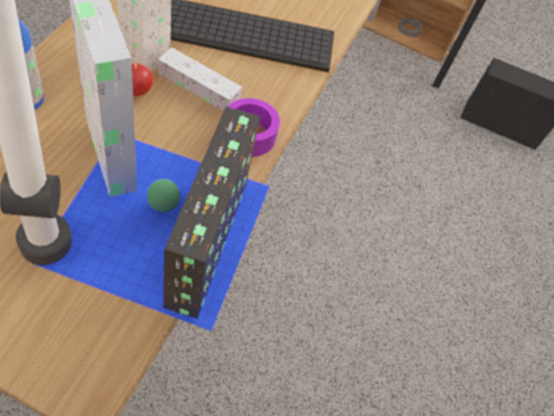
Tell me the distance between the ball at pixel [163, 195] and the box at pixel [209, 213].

190 millimetres.

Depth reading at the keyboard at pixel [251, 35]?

1287 millimetres.

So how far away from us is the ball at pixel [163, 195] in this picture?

964 millimetres.

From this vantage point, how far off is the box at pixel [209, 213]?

802 millimetres.

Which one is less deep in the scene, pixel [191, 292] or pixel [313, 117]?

Pixel [191, 292].

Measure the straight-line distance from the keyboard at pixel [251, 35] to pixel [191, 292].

674 millimetres.

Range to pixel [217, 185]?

831 millimetres.

